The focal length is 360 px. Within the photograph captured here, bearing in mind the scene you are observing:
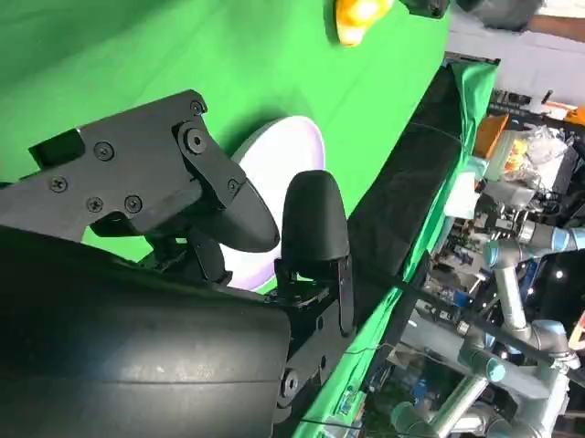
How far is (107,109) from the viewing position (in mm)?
197

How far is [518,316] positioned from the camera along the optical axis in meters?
1.010

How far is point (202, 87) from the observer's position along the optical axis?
9.66 inches

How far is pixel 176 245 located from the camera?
12.8 centimetres

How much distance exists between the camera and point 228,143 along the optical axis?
0.964 feet

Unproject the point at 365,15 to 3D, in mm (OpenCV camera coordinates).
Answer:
(68, -192, 335)

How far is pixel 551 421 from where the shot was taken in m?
0.934

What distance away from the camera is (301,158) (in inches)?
14.89

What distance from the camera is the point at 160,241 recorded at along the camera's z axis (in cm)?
12.7

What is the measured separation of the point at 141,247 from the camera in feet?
0.830
